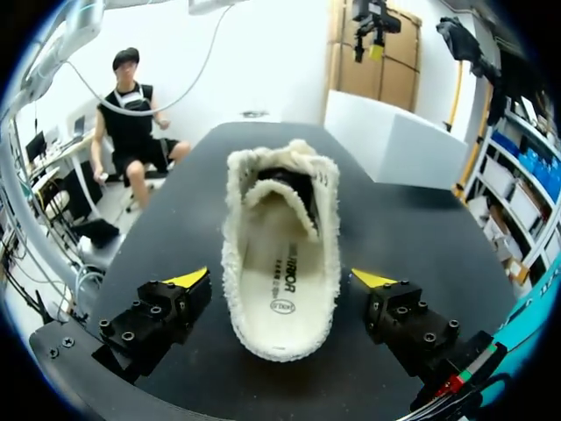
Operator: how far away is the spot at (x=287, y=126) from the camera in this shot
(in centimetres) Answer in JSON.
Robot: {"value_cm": 57.8}
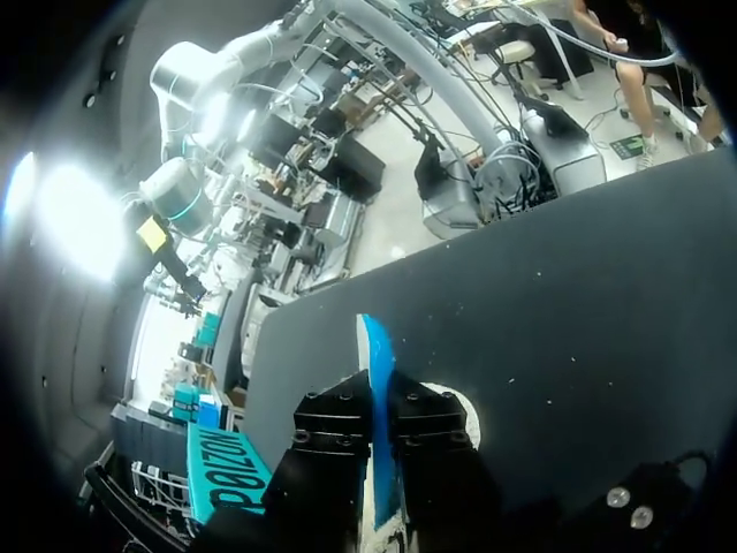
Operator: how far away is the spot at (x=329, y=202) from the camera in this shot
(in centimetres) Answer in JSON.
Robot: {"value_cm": 194.4}
